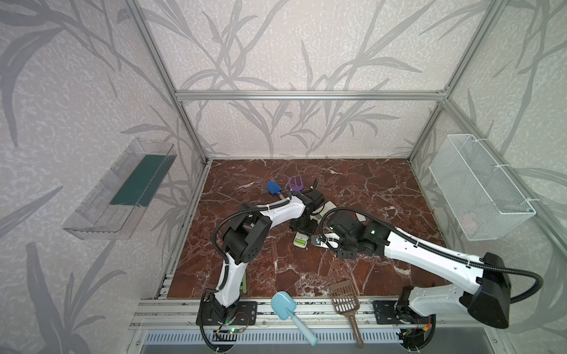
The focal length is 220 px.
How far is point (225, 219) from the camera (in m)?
0.498
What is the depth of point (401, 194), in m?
1.096
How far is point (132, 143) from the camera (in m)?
0.776
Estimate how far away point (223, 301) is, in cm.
62.8
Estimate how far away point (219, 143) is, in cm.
120.9
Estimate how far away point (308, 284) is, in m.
0.825
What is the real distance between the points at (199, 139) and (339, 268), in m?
0.952
